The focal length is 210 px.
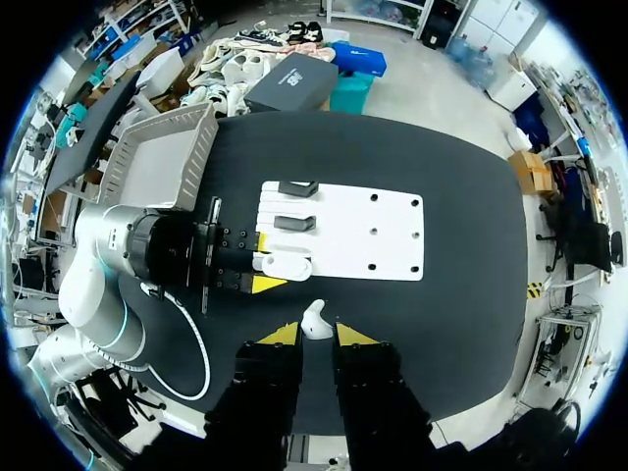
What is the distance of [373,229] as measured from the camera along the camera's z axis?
0.336 meters

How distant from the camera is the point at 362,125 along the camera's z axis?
38.1cm

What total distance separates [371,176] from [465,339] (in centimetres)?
39.8

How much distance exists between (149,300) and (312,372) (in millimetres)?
388

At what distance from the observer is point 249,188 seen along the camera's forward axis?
14.40 inches

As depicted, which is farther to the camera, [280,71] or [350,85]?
[350,85]

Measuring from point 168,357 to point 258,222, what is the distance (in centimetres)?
38.1

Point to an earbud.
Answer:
(314, 321)

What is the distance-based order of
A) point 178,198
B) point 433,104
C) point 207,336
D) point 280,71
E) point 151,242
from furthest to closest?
point 433,104
point 280,71
point 207,336
point 178,198
point 151,242

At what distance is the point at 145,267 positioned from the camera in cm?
13.1

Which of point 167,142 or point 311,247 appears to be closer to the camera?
point 311,247

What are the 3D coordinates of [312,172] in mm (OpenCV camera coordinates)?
(-11, -138, 368)

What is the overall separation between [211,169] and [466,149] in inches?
23.61

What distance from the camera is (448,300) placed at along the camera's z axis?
33.8 cm

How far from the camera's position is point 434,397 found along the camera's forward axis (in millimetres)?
315

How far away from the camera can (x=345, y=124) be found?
38.1 centimetres

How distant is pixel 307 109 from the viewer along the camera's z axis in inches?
23.19

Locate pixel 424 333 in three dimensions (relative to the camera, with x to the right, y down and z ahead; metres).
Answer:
(0.202, 0.165, 0.333)
